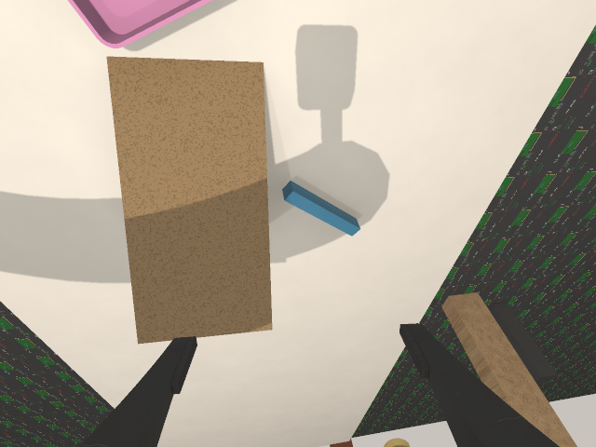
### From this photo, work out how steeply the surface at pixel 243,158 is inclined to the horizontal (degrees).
34

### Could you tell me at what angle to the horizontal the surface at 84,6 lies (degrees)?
89

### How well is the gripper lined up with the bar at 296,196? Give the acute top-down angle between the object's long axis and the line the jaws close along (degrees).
42

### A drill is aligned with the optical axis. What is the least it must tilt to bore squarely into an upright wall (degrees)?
45

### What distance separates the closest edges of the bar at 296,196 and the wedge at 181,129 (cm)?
1.8

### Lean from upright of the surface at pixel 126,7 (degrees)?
90

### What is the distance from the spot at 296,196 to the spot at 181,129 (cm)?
10.9

